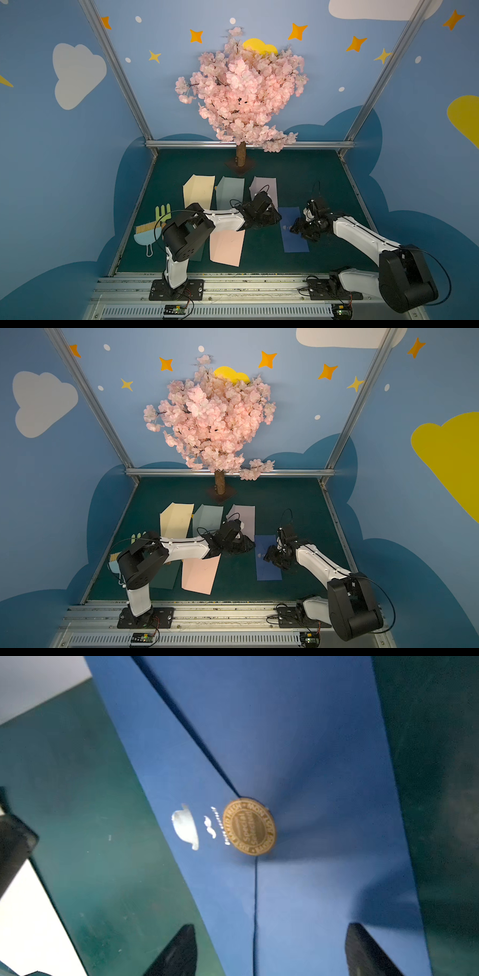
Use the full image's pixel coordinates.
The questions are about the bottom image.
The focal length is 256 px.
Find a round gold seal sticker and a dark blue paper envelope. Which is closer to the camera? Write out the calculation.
Round gold seal sticker: pixel (250, 827), depth ~ 11.0 cm
Dark blue paper envelope: pixel (256, 700), depth ~ 9.0 cm
Comparison: 9.0 < 11.0
Closer to the camera: dark blue paper envelope
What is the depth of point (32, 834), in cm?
10.9
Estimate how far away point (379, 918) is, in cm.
10.1
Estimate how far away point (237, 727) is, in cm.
9.7
